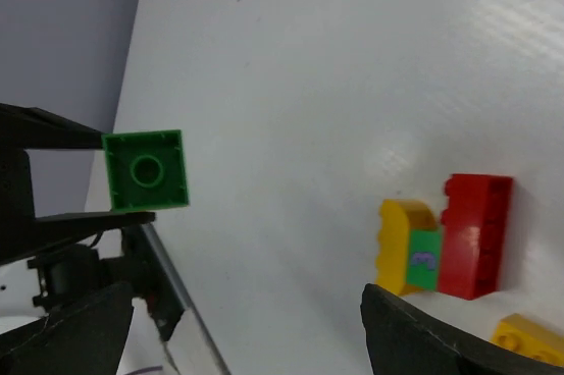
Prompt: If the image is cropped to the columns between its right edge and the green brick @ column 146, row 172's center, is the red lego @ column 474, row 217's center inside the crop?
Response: Yes

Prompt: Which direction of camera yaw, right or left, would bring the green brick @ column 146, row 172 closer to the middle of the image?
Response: Left

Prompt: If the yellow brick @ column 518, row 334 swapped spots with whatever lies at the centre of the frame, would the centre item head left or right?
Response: Right

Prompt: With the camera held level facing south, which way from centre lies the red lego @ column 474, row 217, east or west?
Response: West

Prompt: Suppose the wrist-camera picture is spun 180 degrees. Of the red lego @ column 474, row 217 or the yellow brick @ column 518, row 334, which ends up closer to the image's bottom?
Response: The red lego

